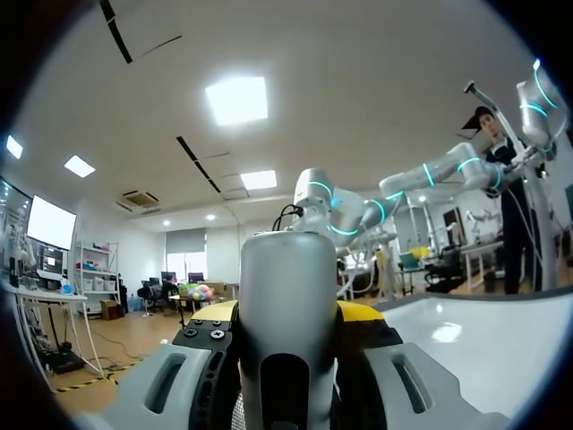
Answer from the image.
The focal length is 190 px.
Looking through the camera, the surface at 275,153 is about 2.7 m away.
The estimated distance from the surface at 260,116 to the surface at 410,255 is 2.5 m.
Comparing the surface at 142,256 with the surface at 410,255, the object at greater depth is the surface at 142,256.
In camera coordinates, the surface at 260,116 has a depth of 1.9 m.
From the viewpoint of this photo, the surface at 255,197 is 4.1 m away.
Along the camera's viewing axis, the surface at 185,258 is 4.6 m out.
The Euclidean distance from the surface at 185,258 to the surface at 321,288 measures 5.4 m.
